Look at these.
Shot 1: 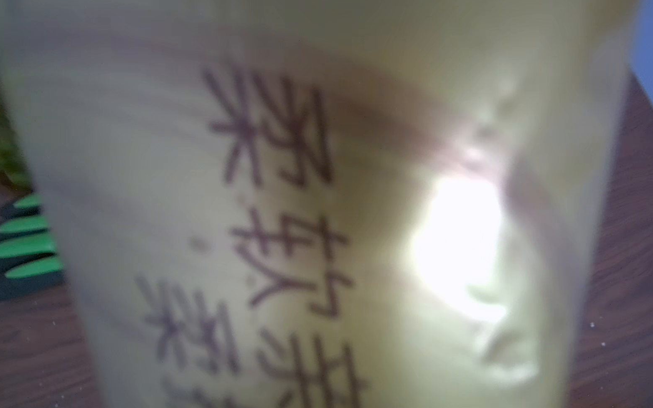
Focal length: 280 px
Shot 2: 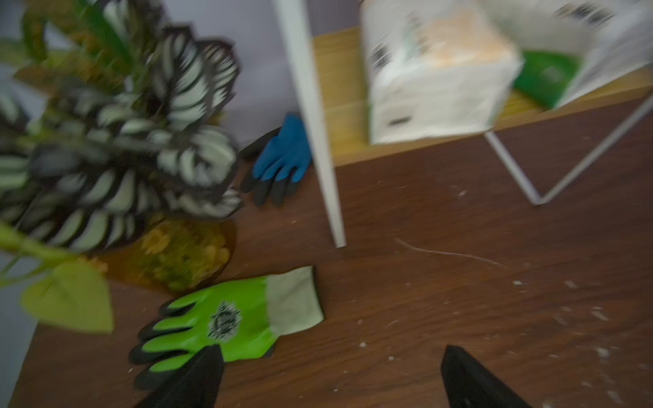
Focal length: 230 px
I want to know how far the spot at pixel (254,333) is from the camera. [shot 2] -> roughly 0.266m
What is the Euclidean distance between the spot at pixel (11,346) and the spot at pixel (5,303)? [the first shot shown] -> roughly 0.039m
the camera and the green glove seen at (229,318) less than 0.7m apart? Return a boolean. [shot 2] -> true
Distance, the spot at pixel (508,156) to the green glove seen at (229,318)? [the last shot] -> roughly 0.461m
